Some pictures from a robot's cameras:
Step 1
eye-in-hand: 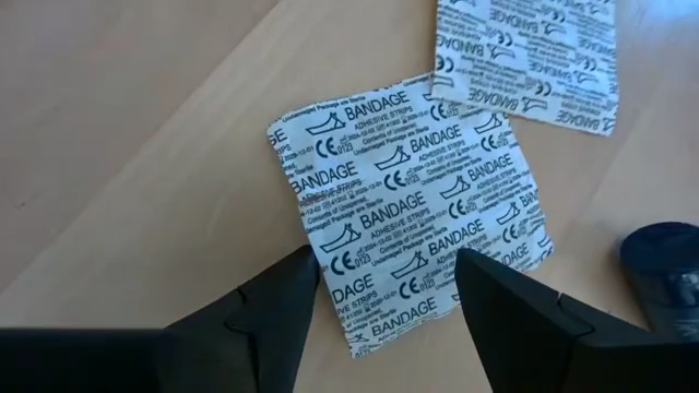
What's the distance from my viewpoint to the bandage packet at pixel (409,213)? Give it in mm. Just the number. 109
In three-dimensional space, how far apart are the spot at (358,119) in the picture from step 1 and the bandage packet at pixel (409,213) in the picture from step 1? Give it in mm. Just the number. 32
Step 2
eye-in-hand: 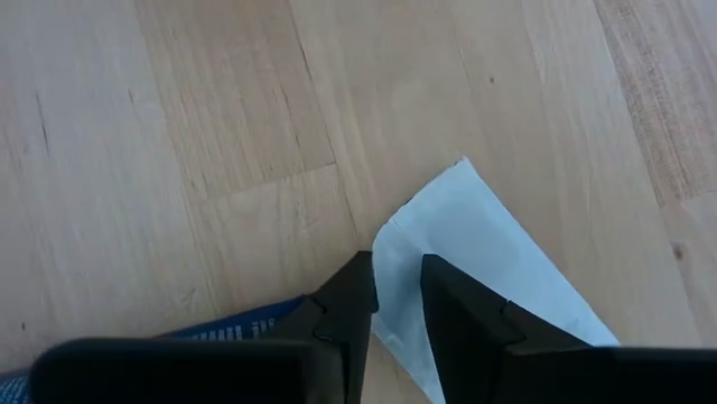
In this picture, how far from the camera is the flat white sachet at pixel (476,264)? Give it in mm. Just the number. 98
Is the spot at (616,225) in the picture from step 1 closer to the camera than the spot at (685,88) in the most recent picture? No
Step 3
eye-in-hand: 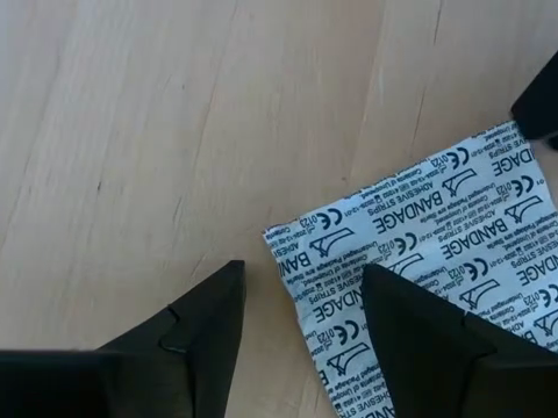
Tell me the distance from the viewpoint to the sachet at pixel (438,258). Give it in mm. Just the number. 101
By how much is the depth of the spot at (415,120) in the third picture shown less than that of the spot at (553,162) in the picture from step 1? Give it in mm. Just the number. 24
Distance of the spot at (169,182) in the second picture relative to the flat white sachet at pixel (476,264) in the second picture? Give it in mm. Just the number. 85
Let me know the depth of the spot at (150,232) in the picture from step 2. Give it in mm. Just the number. 96
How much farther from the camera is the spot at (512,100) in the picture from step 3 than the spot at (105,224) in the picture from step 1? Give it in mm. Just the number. 24
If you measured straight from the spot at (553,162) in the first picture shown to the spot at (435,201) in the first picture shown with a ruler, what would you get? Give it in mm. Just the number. 53
